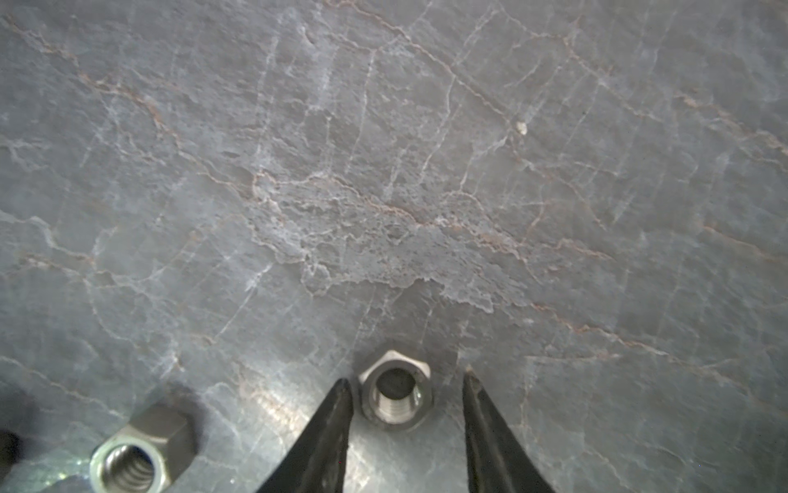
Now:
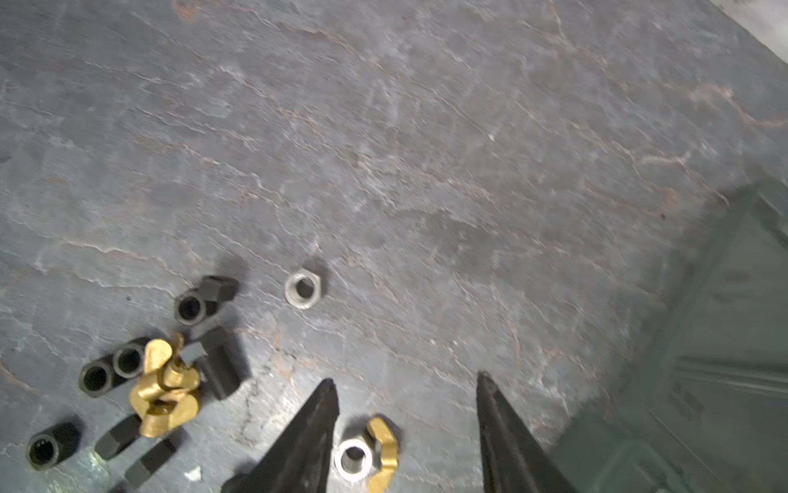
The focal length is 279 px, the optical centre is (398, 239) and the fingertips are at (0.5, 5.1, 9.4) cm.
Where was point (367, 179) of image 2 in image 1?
[272, 222]
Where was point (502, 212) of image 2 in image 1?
[542, 280]
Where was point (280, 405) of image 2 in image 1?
out of view
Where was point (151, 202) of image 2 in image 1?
out of view
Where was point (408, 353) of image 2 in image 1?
out of view
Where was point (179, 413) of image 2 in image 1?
out of view
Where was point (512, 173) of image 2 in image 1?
[564, 201]
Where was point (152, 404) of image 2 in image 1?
out of view
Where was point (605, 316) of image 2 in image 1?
[735, 472]
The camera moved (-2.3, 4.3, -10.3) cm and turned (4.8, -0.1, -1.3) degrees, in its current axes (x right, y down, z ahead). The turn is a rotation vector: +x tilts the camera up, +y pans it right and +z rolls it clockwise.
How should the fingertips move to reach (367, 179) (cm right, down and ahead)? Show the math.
Match in image 1: (272, 222)
Lens distortion: small
With the camera's turn undone = (272, 222) rotated by (-4.8, 0.1, 1.3) degrees = (273, 243)
Disparity in x = 273 − 367 = -94 px
Pixels from centre = 273 − 398 = -125 px
Depth = (focal length × move right − pixels from centre × move ahead) ÷ disparity = (279 × (-2.3) − (-125) × (-10.3)) ÷ (-94) = (-641.7 − 1287.5) ÷ (-94) = -1929.2 ÷ (-94) = 20.5 cm
Right of the camera ≈ -2.3 cm
Down from the camera ≈ -4.1 cm
Offset = (right, down, depth) − fingertips = (-2.3, -4.1, 20.5) − (0.5, 5.1, 9.4) = (-2.8, -9.2, 11.1) cm
If I closed now, would that point be between the fingertips? no
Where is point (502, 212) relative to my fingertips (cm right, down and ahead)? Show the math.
Match in image 1: (542, 280)
Lens distortion: small
With the camera's turn undone = (542, 280) rotated by (-4.8, 0.1, 1.3) degrees = (544, 308)
Disparity in y = 308 − 212 = 96 px
Pixels from centre = 308 − 239 = 69 px
Depth = (focal length × move down − pixels from centre × move ahead) ÷ disparity = (279 × 4.3 − 69 × (-10.3)) ÷ 96 = (1199.7 − (-710.7)) ÷ 96 = 1910.4 ÷ 96 = 19.9 cm
Right of the camera = (x − centre x) × depth ÷ focal length = (502 − 398) × 19.9 ÷ 279 = 7.4 cm
Down from the camera = (y − centre y) × depth ÷ focal length = (212 − 239) × 19.9 ÷ 279 = -1.9 cm
Offset = (right, down, depth) − fingertips = (7.4, -1.9, 19.9) − (0.5, 5.1, 9.4) = (6.9, -7.0, 10.5) cm
If I closed now, would that point be between the fingertips? no
